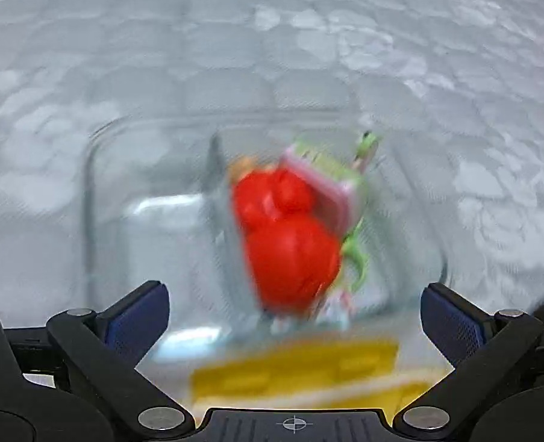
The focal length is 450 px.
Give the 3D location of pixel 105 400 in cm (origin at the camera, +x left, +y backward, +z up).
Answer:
(2.7, -6.6, -3.0)

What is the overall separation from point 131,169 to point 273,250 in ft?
0.397

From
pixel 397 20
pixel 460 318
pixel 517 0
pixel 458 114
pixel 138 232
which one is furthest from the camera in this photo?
pixel 517 0

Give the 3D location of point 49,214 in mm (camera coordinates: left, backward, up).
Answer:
(140, -260, 2)

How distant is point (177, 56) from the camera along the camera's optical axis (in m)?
0.360

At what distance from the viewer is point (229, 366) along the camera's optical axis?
21.7 cm

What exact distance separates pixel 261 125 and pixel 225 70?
0.227ft

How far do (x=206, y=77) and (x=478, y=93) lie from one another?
0.282 meters

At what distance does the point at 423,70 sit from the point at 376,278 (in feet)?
0.829

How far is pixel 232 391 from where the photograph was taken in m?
0.220

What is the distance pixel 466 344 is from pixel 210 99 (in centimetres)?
27.9

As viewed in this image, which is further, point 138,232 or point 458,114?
point 458,114

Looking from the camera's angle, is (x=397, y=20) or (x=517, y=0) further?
(x=517, y=0)

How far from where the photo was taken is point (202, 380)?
0.216 meters

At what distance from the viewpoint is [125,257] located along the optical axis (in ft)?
0.852

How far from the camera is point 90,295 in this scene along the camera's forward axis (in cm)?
24.0

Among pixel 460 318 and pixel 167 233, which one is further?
pixel 167 233

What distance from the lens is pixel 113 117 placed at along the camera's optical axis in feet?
1.019

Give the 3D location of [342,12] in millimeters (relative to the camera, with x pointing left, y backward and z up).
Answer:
(-76, -448, 225)

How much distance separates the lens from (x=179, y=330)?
0.797ft

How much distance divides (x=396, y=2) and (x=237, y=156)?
36.3cm

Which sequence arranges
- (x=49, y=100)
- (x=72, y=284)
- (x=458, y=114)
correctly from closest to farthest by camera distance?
(x=72, y=284) → (x=49, y=100) → (x=458, y=114)

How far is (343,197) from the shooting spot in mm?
252
